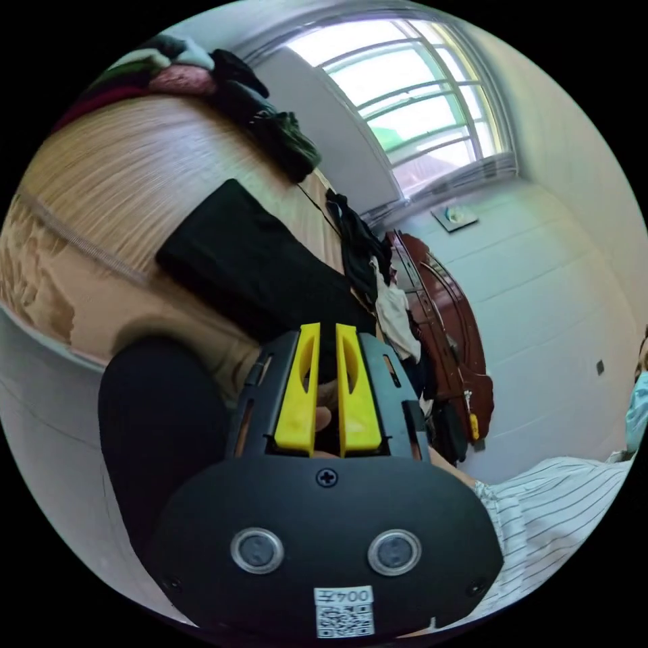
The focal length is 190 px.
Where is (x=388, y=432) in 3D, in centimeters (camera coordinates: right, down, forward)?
(2.4, 3.9, 6.4)

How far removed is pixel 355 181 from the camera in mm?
1946

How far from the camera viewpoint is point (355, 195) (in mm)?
2147

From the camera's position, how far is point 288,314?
0.30 m

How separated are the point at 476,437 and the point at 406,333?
0.98 m

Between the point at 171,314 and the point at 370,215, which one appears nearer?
the point at 171,314

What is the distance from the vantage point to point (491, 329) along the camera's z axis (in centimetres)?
133.2

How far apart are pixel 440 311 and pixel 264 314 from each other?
1.79 metres

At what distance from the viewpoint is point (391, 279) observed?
5.721 feet

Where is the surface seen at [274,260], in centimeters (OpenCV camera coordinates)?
(-9.7, -12.9, 33.1)

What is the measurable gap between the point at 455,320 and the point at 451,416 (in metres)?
0.93

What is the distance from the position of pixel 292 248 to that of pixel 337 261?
1.186 feet

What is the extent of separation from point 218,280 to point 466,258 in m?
2.37

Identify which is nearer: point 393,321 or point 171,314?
point 171,314

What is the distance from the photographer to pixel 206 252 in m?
0.19

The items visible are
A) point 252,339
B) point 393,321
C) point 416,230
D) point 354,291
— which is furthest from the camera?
point 416,230

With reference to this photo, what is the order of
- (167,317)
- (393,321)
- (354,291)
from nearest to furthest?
(167,317), (354,291), (393,321)

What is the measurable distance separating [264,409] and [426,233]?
2809 mm

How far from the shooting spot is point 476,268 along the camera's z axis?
5.207ft

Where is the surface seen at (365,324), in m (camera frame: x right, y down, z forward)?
(0.132, -0.021, 0.637)

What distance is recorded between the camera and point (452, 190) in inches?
75.01

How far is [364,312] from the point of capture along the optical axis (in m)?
0.66

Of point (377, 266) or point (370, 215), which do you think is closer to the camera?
point (377, 266)
